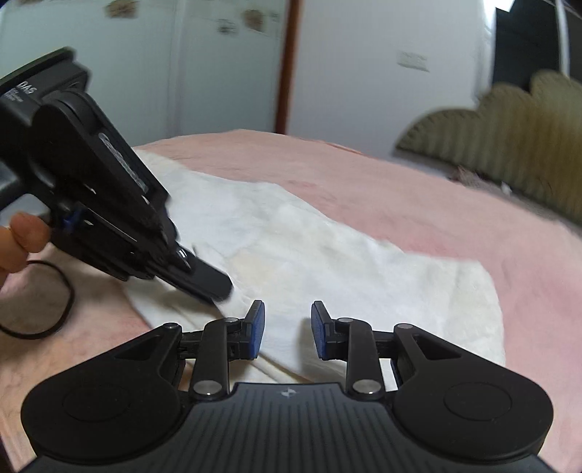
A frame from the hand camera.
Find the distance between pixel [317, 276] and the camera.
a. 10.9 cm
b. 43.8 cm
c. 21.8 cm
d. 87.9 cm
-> c. 21.8 cm
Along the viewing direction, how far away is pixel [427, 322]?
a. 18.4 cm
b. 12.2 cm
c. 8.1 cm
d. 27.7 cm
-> a. 18.4 cm
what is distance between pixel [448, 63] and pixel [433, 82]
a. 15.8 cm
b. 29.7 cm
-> a. 15.8 cm
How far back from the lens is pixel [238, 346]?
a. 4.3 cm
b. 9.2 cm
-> b. 9.2 cm
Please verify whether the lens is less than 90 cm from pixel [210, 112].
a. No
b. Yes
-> a. No
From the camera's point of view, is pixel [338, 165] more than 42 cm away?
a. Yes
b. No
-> a. Yes
